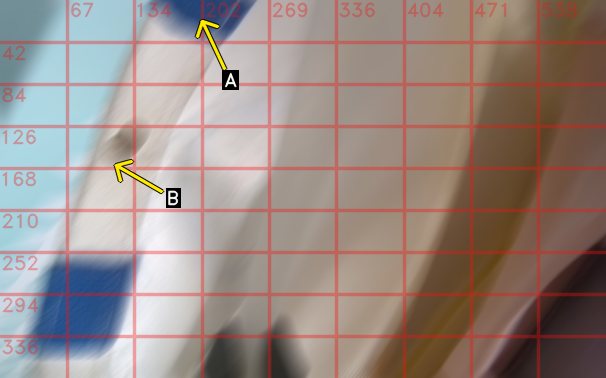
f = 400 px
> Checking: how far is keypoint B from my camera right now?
159 millimetres.
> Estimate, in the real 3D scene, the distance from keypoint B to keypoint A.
69 millimetres.
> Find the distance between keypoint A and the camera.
135 millimetres.
